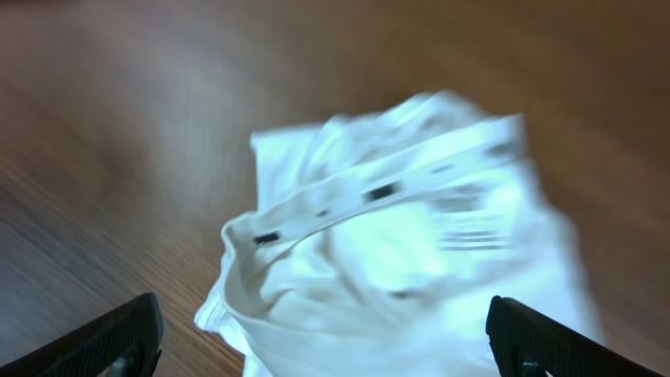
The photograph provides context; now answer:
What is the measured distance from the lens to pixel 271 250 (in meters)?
0.204

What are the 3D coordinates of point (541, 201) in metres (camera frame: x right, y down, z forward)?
(0.129, 0.009, 0.207)

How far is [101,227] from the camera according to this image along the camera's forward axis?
21.1 cm

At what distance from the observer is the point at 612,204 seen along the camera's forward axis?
0.205m

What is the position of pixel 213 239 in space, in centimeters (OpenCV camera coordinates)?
(-7.3, 3.2, 20.8)

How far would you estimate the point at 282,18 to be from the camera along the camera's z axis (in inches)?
9.22

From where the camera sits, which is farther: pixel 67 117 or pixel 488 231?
pixel 67 117

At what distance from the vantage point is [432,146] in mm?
203

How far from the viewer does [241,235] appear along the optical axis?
8.09 inches

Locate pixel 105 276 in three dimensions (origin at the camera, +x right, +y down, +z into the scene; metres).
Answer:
(-0.139, 0.055, 0.206)

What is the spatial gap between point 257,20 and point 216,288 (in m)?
0.180

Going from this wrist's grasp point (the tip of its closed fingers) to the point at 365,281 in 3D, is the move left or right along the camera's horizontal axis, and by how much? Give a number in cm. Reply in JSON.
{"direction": "right", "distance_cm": 2.0}

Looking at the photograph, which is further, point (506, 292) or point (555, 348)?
point (506, 292)

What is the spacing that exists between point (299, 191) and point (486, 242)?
0.115 m

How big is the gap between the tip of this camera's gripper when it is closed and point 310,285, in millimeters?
108

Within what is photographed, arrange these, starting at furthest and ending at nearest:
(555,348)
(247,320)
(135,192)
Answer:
(135,192)
(247,320)
(555,348)

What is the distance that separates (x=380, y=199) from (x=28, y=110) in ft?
0.795

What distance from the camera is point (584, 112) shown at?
0.216m

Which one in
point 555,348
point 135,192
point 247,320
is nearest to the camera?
point 555,348

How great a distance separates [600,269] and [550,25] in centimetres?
16.1

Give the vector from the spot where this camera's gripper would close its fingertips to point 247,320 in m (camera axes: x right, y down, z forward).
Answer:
(-0.048, 0.041, 0.098)

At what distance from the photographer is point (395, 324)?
7.64 inches

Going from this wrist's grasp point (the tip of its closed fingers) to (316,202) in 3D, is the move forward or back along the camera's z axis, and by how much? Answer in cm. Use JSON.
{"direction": "forward", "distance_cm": 11.0}

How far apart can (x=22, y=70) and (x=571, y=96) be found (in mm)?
370

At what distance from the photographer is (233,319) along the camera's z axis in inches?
7.75

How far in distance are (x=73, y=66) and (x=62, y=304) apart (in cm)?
15.8

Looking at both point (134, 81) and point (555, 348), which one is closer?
point (555, 348)
